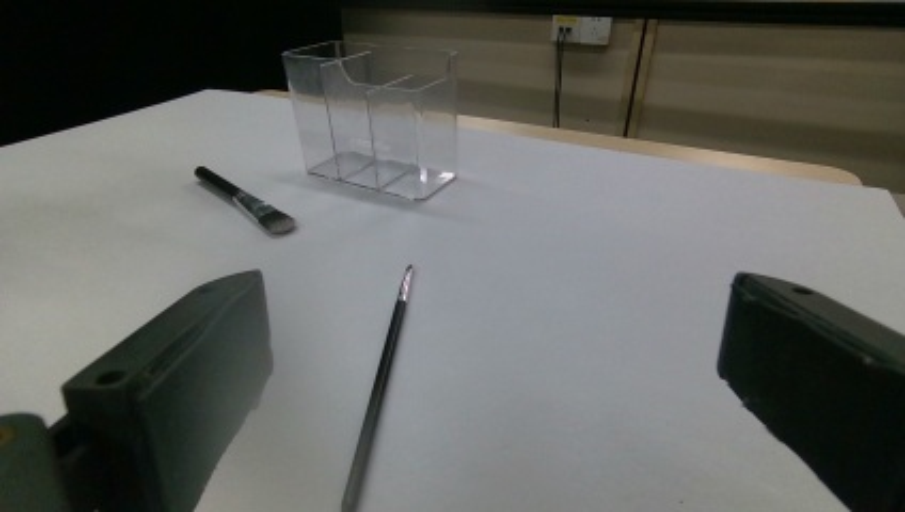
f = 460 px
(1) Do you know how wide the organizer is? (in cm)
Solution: 13.1 centimetres
